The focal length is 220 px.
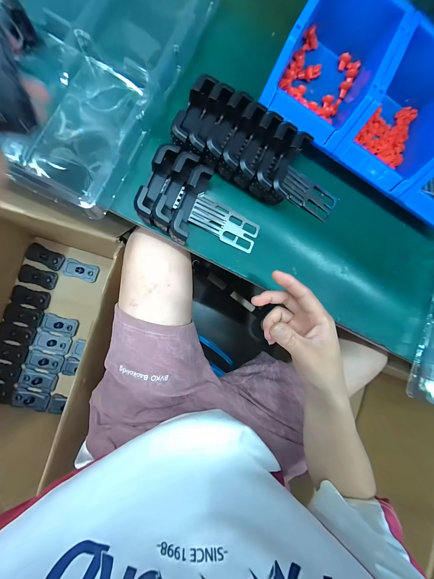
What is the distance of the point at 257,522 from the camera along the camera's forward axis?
25.5 cm

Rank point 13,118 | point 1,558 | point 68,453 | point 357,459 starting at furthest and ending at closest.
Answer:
point 68,453 → point 357,459 → point 13,118 → point 1,558

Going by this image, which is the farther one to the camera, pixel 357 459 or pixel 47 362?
pixel 47 362

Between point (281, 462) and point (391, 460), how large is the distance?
53.7cm

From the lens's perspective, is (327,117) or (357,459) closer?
(357,459)

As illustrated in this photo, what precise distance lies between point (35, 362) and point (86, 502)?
71.8 centimetres

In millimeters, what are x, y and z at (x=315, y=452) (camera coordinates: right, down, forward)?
(143, 235, 312)

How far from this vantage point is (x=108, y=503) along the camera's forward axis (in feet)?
0.666

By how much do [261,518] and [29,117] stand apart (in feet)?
1.636

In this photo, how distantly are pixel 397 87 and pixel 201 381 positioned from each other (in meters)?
0.668

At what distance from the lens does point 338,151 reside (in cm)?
29.9

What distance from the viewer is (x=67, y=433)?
0.411m

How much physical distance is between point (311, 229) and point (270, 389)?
330 millimetres

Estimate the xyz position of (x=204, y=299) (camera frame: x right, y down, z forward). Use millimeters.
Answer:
(-59, 47, 1030)

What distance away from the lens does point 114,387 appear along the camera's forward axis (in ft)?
1.176

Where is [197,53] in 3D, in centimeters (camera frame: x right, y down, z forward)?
(-2.7, -33.1, 30.4)

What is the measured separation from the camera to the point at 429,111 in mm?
333

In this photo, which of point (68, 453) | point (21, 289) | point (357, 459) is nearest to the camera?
point (357, 459)

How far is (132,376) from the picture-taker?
0.351m

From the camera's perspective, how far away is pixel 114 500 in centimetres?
20.7

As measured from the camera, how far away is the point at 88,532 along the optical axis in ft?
0.598

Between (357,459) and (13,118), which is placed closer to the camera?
(13,118)

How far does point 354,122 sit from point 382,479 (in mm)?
981
